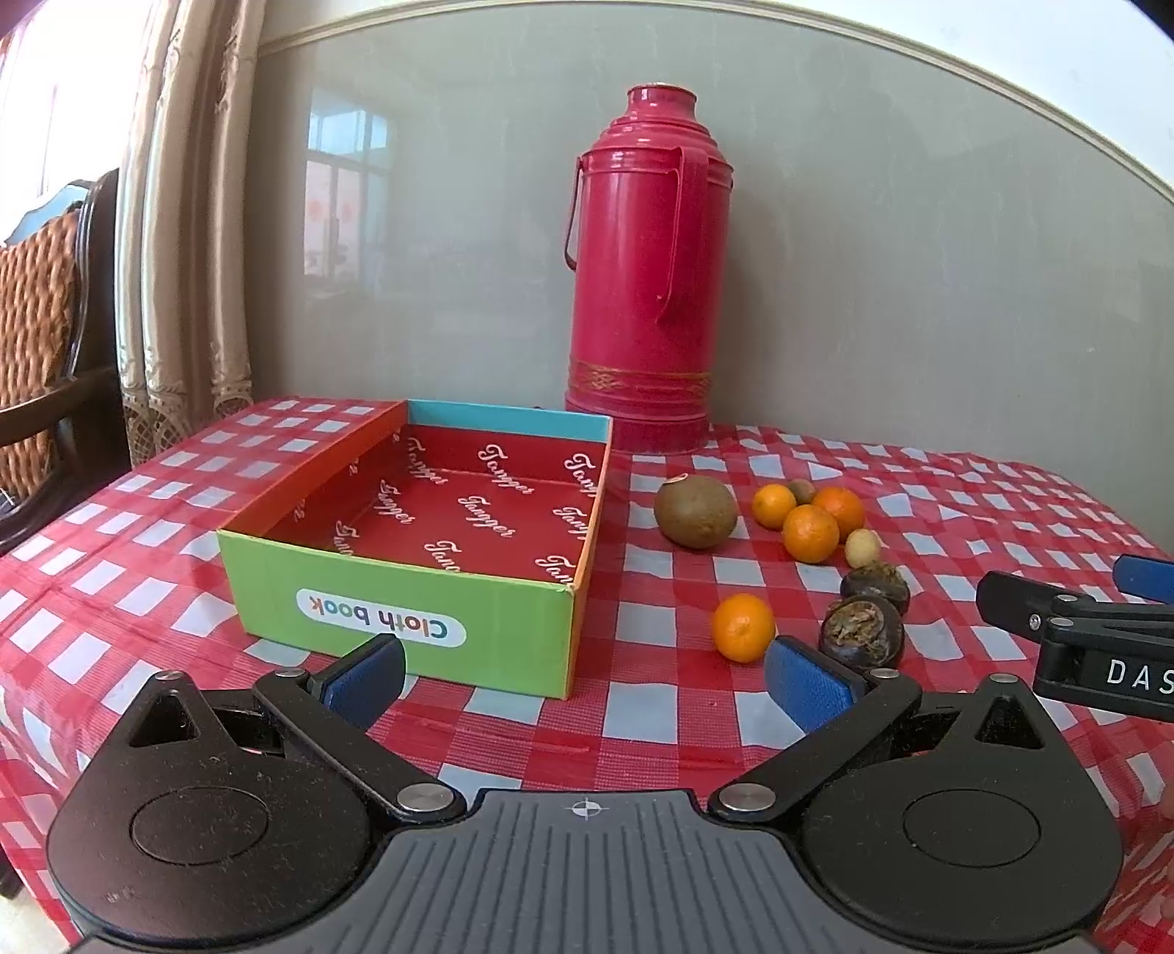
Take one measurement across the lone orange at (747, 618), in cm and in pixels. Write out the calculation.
Physical size ~ 3.3 cm
Edge pixels: (724, 657), (760, 597)
Size in pixels = sqrt((760 - 724)**2 + (657 - 597)**2) = 70 px
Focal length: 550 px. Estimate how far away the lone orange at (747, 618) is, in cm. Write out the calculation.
Depth = focal length * physical size / size in pixels = 550 * 3.3 / 70 = 25.9 cm
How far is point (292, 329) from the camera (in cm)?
64.7
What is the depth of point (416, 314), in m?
0.628
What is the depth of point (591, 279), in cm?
47.3
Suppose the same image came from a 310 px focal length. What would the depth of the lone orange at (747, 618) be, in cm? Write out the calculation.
Depth = focal length * physical size / size in pixels = 310 * 3.3 / 70 = 14.6 cm
